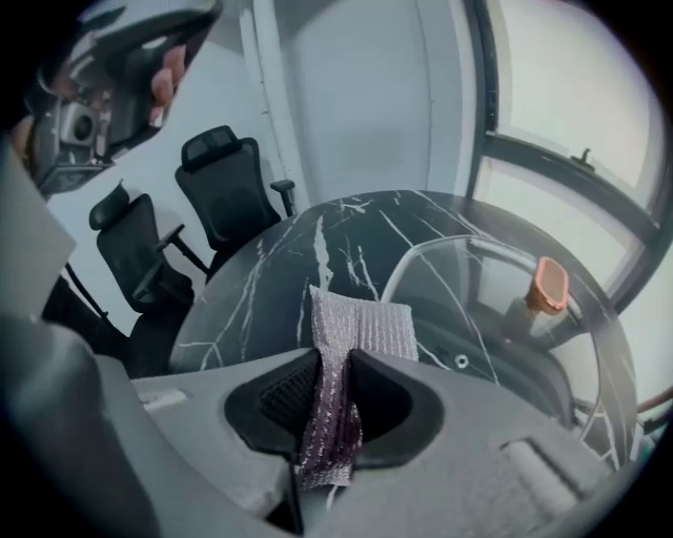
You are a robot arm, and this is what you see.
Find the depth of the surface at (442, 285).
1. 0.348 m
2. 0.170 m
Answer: 2
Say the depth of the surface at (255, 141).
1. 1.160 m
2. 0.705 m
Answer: 2
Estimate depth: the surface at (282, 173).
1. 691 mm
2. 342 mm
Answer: 1
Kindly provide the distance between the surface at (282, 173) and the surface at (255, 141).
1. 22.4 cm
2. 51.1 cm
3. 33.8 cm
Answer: 3
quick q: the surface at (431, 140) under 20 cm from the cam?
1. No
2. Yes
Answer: 1
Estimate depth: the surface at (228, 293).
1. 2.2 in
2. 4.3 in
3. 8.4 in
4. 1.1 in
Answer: 3
